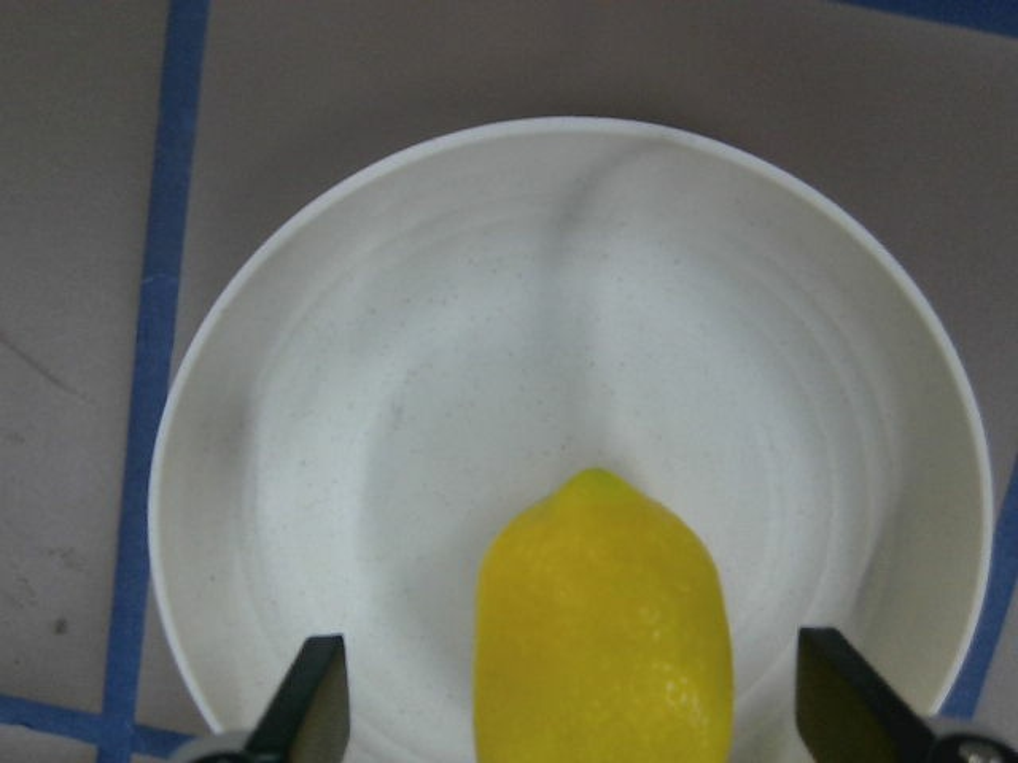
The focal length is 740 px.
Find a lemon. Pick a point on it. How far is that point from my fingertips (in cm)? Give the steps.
Where the fingertips would meet: pixel (566, 647), depth ≈ 16.0 cm
Lemon: pixel (605, 638), depth ≈ 14.2 cm
Ahead = object depth − fingertip depth = 14.2 − 16.0 = -1.8 cm
Right of the fingertips ≈ 0.6 cm
Down from the fingertips ≈ -0.8 cm
Straight-line distance = √(ahead² + right² + down²) = √((-1.8)² + 0.6² + (-0.8)²) = 2.1 cm
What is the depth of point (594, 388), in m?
0.191
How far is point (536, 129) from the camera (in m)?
0.158
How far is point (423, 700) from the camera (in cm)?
20.7
